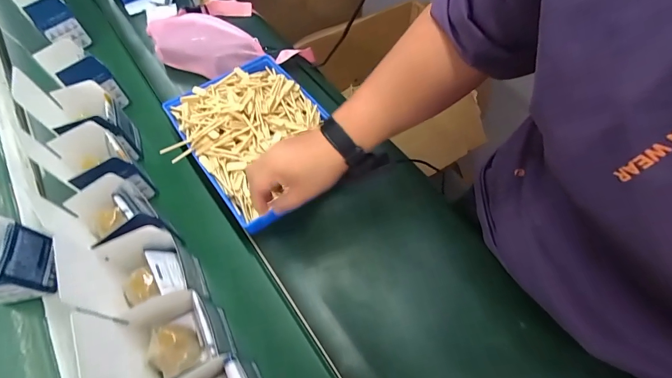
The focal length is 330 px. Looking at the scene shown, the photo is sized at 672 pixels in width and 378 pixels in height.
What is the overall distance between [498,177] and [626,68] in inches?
12.51

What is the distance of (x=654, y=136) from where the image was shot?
7.16 inches

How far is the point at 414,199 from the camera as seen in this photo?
59.2cm

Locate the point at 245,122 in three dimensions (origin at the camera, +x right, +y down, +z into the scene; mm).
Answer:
(-158, -114, 565)

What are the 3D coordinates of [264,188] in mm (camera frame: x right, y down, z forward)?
(-89, -1, 402)

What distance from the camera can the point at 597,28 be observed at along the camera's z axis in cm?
17.7

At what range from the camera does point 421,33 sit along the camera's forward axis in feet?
1.201

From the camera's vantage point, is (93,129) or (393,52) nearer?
(393,52)

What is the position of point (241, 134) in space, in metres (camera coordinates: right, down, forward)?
(-0.163, -0.094, 0.561)

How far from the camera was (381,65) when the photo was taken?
38.5 centimetres

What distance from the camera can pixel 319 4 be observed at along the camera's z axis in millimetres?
1225

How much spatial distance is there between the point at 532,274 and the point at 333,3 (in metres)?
1.182

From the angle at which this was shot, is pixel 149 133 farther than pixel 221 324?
Yes

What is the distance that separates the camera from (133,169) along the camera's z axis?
496 mm

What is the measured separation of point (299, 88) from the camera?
623 millimetres

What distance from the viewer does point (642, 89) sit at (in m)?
0.175

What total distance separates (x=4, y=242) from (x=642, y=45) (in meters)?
0.653

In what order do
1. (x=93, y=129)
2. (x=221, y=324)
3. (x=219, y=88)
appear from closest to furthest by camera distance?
(x=221, y=324), (x=93, y=129), (x=219, y=88)

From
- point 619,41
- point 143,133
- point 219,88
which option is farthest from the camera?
point 143,133

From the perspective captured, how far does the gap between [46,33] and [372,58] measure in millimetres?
960

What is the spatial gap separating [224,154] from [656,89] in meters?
0.510

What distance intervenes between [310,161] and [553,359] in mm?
410

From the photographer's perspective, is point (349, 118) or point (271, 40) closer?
point (349, 118)
